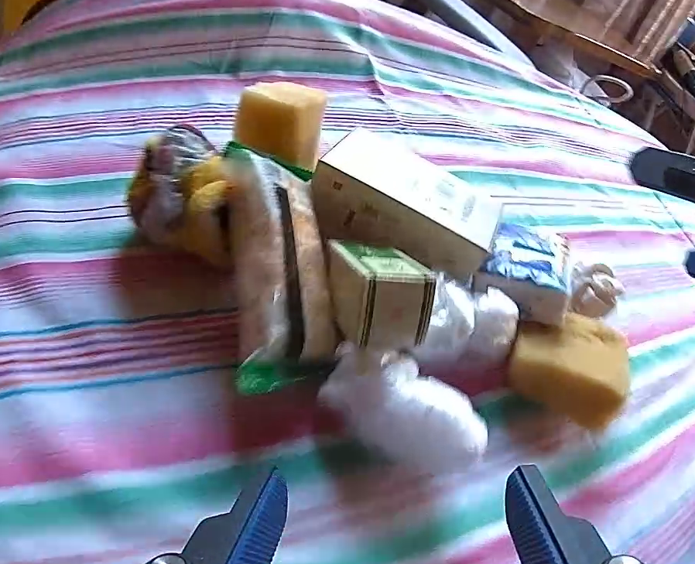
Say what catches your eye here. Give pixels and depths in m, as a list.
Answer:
- green-printed box (382, 289): 0.178 m
- striped tablecloth (95, 411): 0.171 m
- cream box (405, 201): 0.230 m
- blue carton (525, 264): 0.241 m

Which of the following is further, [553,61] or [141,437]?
[553,61]

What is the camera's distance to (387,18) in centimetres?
42.3

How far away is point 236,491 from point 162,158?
15.2cm

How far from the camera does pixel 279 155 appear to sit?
0.787 feet

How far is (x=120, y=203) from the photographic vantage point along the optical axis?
9.62 inches

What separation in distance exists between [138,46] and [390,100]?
21.8 centimetres

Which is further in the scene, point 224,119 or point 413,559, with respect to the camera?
point 224,119

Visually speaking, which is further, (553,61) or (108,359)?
(553,61)

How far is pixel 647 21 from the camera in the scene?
1.190 m

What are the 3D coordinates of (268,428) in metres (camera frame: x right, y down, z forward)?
(-0.034, 0.060, 0.189)

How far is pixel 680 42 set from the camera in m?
1.357

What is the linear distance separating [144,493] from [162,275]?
10.6 cm

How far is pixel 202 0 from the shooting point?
33.9 centimetres

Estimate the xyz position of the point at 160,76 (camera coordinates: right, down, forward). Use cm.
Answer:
(-14.8, -16.4, 33.0)

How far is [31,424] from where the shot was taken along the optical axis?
0.157m

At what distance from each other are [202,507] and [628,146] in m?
0.627

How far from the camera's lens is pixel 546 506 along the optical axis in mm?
89
